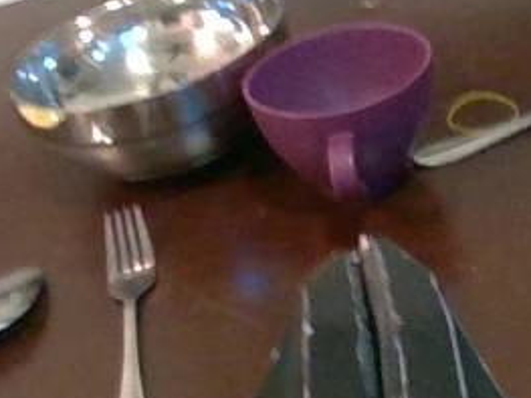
The span of the purple cup seen at (x=305, y=87) from edge to edge is 8.4 centimeters.
Comparing the spoon seen at (x=5, y=300) and the metal bowl seen at (x=93, y=77), the more distant object is the metal bowl.
